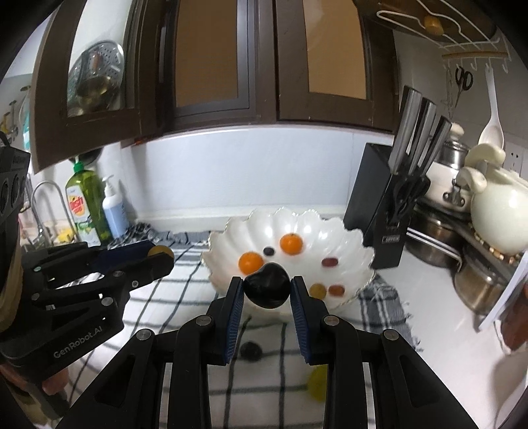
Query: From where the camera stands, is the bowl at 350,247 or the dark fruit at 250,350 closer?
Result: the dark fruit
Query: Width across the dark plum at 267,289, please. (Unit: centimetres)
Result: 2.8 centimetres
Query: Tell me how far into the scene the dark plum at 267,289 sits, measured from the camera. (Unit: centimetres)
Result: 11.4 centimetres
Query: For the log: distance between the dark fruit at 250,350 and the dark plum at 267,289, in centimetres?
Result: 15.1 centimetres
